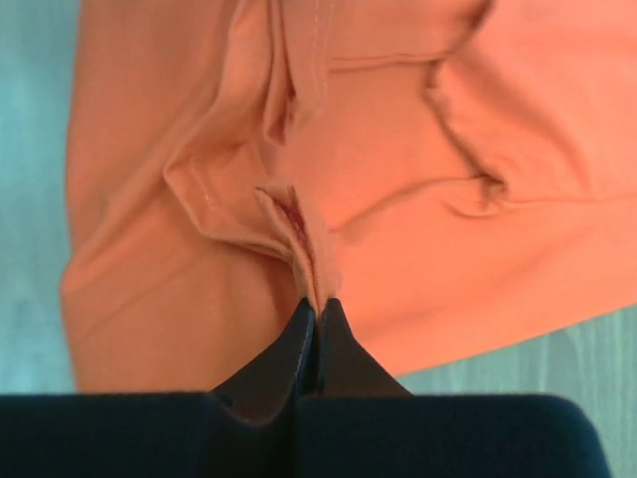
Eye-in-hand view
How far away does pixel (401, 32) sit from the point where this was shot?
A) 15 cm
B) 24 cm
B)

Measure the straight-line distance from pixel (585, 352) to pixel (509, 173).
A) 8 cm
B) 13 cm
B)

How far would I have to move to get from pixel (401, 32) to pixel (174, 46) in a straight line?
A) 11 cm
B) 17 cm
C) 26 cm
A)

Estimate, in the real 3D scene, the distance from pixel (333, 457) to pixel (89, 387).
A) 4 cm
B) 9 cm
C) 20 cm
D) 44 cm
C)

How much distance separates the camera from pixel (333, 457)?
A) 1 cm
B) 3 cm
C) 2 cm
B)

